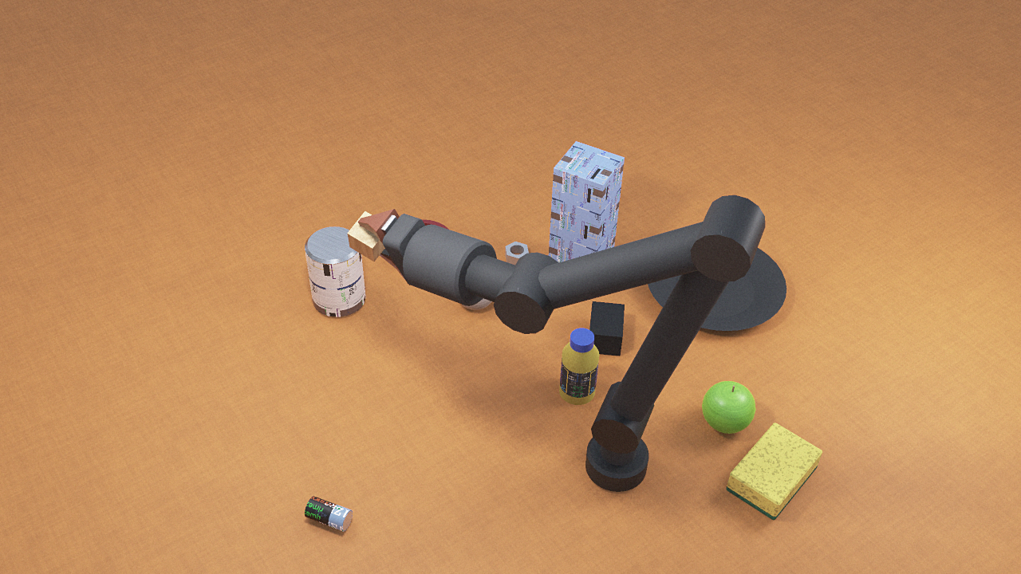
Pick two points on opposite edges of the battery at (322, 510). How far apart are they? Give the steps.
True size ≈ 5.6 cm
Edges: (306, 505), (350, 521)
Size in the image = √((350 − 306)² + (521 − 505)²) = 47 px
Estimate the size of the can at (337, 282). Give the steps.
True size ≈ 12.5 cm
Edges: (329, 227), (342, 316)
Size in the image = √((342 − 329)² + (316 − 227)²) = 90 px
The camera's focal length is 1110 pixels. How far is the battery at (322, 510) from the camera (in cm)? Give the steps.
Distance from the camera = focal length × true size ÷ size in the image = 1110 × 5.6 ÷ 47 = 132.3 cm
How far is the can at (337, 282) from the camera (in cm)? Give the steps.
Distance from the camera = focal length × true size ÷ size in the image = 1110 × 12.5 ÷ 90 = 154.2 cm
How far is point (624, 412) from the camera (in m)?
1.263
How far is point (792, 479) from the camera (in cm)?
132.5
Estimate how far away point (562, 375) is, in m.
1.424
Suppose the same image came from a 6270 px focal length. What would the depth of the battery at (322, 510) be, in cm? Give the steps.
Distance from the camera = focal length × true size ÷ size in the image = 6270 × 5.6 ÷ 47 = 747.1 cm
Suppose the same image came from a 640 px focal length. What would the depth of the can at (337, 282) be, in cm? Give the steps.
Distance from the camera = focal length × true size ÷ size in the image = 640 × 12.5 ÷ 90 = 88.9 cm
